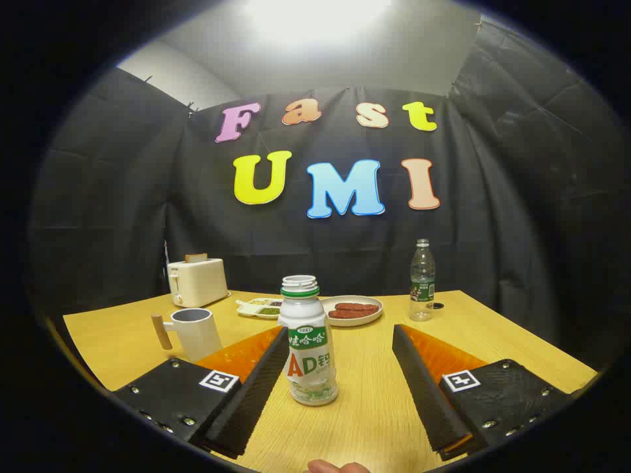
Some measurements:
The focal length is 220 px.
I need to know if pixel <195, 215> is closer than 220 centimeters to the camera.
yes
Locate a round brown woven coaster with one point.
I can't see the round brown woven coaster here.
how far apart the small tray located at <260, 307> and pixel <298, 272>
34.8 centimeters
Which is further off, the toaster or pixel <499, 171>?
pixel <499, 171>
